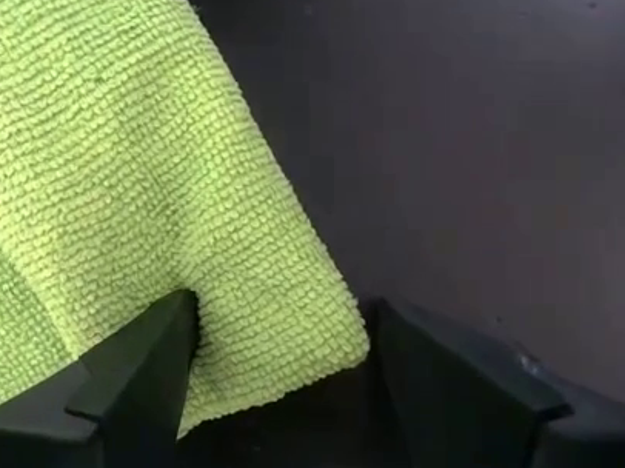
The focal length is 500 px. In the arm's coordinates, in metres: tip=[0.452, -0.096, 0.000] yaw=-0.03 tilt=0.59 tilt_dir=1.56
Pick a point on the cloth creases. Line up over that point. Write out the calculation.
Cloth creases: pixel (179, 248)
Spot straight below the gripper: (285, 327)
Gap right in the picture ≈ -0.022 m
Gap up in the picture ≈ 0.014 m
Picture right, in the arm's axes = (cos(yaw), sin(yaw)) = (cos(-0.03), sin(-0.03)) = (1.000, -0.030)
Picture up, in the arm's axes = (-sin(yaw), cos(yaw)) = (0.030, 1.000)
Move = gap right · picture right + gap up · picture up = -0.022 · (1.000, -0.030) + 0.014 · (0.030, 1.000) = (-0.022, 0.015) m
Target = tip + move = (0.452, -0.096) + (-0.022, 0.015) = (0.430, -0.081) m
Distance to move = √((-0.022)² + 0.015²) = 0.027 m
Lined up before the move (within 0.02 m)? 0.027 ≥ 0.02, so no
